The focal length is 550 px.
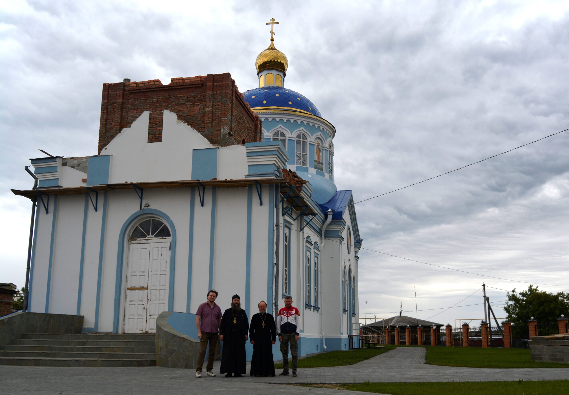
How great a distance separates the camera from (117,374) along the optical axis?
30.1 feet

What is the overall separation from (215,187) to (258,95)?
10084mm

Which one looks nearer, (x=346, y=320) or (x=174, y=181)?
(x=174, y=181)

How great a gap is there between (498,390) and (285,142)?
54.2ft

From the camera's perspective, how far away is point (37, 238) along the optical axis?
1603 centimetres

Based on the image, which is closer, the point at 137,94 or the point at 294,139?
the point at 137,94

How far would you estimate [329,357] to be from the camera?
15539 mm

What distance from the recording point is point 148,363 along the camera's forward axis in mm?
11117

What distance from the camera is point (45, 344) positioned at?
506 inches

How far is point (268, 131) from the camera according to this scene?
22953 mm

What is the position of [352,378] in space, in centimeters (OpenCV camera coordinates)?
(115, 305, 937)

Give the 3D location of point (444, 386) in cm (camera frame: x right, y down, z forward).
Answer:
(230, 271, 796)

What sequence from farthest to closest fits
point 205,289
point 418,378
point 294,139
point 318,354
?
1. point 294,139
2. point 318,354
3. point 205,289
4. point 418,378

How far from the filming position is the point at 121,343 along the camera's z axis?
1257 centimetres

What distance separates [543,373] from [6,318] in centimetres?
1152

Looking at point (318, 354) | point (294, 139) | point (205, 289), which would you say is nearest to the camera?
point (205, 289)

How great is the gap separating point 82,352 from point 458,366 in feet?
28.0

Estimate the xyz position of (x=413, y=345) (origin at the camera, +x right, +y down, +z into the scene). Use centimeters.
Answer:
(866, 995, 3728)

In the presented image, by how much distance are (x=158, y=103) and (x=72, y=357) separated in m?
7.91

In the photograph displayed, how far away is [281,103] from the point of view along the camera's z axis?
2367 centimetres

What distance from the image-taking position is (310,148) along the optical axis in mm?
23266

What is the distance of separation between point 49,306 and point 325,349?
9.84 m
